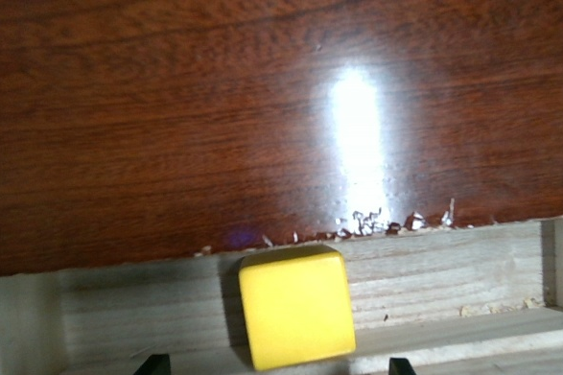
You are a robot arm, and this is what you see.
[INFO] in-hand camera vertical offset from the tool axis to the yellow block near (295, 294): 0.03 meters up
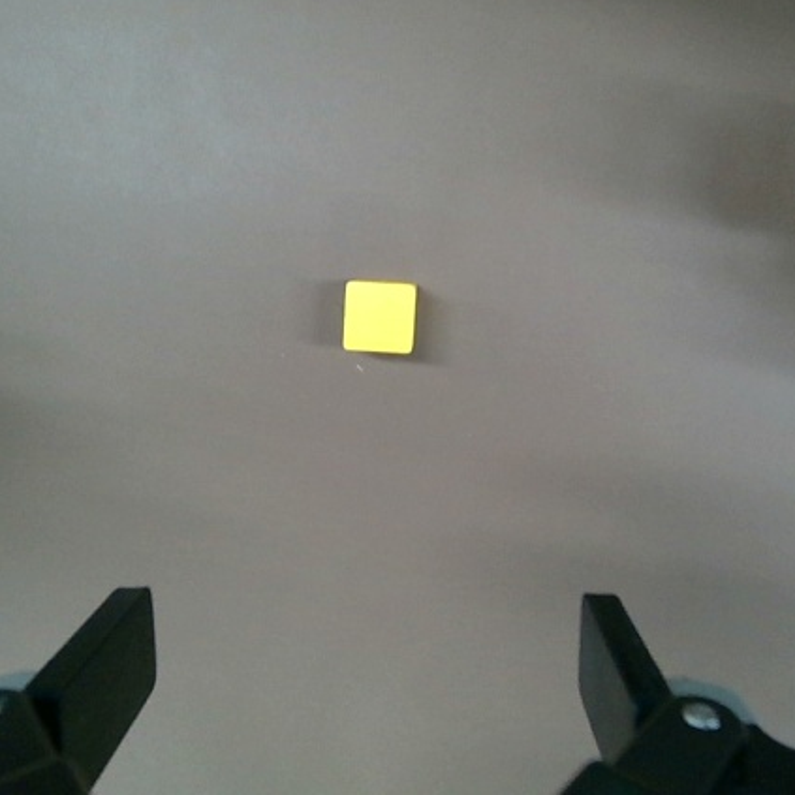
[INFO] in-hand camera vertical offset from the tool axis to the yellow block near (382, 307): 0.05 meters up
